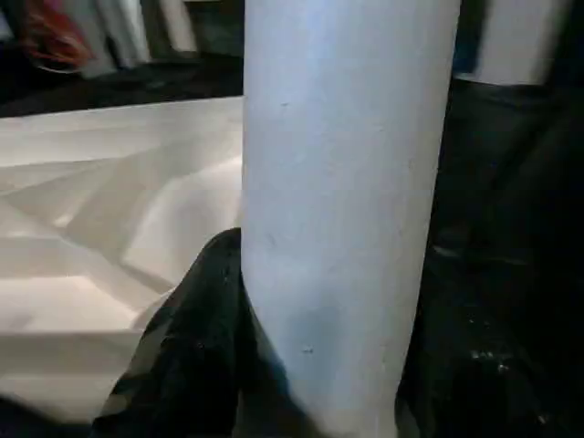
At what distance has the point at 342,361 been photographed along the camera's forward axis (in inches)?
2.88

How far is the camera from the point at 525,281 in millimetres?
231

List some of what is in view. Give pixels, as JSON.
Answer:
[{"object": "leg", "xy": [338, 182]}]

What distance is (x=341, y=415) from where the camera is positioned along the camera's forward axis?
0.078 metres

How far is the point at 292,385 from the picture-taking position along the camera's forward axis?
77 millimetres
